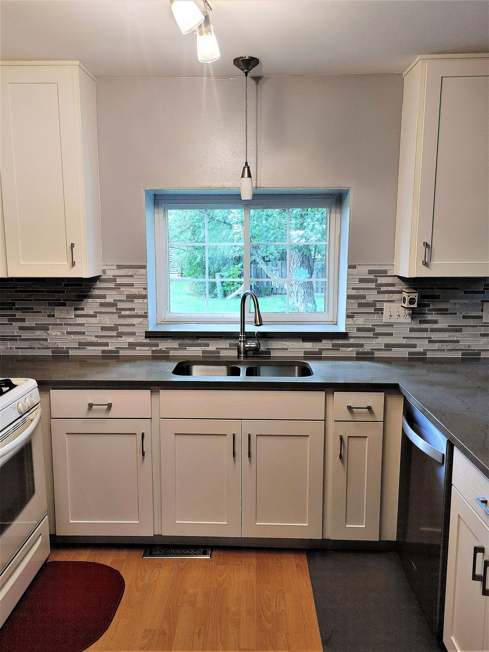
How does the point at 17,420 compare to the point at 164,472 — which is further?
the point at 164,472

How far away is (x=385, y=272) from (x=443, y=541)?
143cm

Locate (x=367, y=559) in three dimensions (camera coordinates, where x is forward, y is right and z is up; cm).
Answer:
(218, 58, -110)

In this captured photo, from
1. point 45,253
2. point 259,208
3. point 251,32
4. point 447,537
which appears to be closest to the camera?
point 447,537

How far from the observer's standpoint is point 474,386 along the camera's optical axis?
81.0 inches

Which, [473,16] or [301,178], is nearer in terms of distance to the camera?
[473,16]

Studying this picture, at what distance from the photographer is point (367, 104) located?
2422 millimetres

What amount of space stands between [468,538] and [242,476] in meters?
1.04

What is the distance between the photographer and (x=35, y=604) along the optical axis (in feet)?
6.20

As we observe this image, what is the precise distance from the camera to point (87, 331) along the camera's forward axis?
2666mm

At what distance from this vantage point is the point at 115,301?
2.64m

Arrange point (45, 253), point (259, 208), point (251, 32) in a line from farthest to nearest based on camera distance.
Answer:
1. point (259, 208)
2. point (45, 253)
3. point (251, 32)

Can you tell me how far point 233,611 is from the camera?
6.12ft

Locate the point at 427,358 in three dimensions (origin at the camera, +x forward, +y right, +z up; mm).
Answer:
(2604, 1033, -183)

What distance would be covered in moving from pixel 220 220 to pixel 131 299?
2.41 ft

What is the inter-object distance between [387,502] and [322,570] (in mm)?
434

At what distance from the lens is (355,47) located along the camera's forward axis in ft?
6.80

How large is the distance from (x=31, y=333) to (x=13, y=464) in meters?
1.05

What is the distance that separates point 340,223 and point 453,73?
0.93 meters

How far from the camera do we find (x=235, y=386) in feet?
6.97

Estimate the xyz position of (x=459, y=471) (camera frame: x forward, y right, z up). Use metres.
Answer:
(1.47, 0.69, -0.46)

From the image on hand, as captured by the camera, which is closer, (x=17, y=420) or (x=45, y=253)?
(x=17, y=420)

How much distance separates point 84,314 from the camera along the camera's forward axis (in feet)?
8.70
